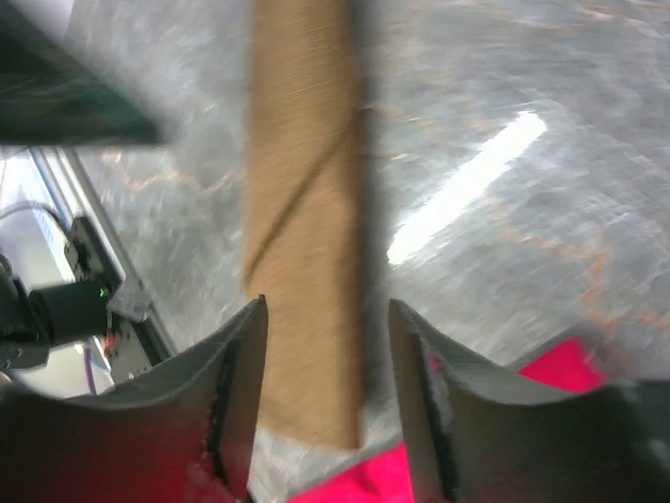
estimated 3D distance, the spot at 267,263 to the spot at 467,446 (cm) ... 18.8
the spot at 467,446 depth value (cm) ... 6.4
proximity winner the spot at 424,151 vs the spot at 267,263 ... spot at 424,151
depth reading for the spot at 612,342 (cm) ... 16.7
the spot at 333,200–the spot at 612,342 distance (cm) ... 13.8
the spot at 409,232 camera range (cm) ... 21.6
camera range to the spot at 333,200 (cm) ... 21.0
